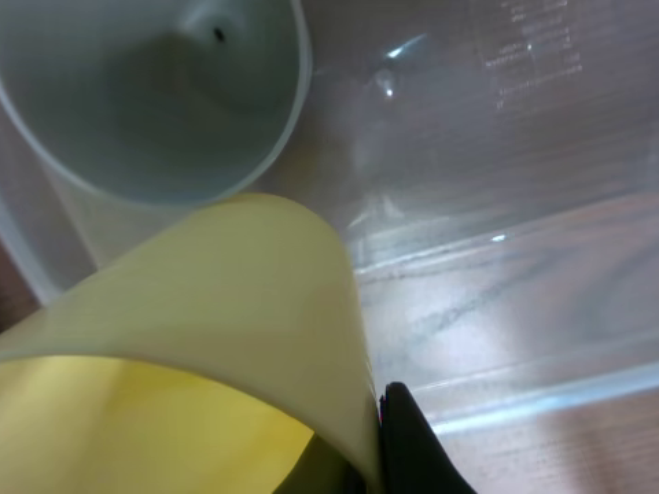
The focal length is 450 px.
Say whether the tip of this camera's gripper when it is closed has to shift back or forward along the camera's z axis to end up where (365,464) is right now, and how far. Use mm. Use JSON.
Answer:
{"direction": "back", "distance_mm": 29}

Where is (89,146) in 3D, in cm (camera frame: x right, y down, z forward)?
(-7.7, -3.3, 15.0)

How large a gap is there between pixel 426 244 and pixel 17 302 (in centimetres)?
20.7

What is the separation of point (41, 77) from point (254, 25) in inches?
3.03

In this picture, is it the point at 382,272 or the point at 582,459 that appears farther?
the point at 582,459

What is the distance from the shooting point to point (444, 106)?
0.602 ft

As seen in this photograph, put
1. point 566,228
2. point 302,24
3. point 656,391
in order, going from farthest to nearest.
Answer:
point 656,391 → point 566,228 → point 302,24

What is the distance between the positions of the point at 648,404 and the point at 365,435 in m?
0.233

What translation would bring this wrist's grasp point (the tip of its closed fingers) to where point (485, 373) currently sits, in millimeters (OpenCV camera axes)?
(75, 33, 132)

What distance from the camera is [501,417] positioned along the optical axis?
236mm

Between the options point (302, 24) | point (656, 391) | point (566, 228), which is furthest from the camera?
point (656, 391)

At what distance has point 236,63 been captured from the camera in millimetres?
185

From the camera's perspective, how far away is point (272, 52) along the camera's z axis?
182mm

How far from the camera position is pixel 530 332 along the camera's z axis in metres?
0.216

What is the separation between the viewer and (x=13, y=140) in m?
0.208

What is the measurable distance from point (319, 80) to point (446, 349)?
143mm

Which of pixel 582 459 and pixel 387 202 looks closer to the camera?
pixel 387 202

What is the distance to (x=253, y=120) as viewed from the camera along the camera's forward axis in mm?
190

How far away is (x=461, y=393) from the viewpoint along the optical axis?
233 millimetres

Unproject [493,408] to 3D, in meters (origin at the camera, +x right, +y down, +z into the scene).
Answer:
(0.089, 0.088, 0.234)

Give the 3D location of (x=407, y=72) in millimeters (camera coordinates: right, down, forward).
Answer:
(32, -72, 180)

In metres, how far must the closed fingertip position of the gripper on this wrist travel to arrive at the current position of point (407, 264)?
0.121

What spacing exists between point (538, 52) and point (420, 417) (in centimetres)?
16.1

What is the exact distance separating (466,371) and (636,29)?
0.171 meters

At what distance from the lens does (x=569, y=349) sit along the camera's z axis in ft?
0.715

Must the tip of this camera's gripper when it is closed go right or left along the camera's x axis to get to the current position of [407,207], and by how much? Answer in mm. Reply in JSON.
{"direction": "right", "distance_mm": 29}

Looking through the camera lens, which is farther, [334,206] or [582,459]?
[582,459]
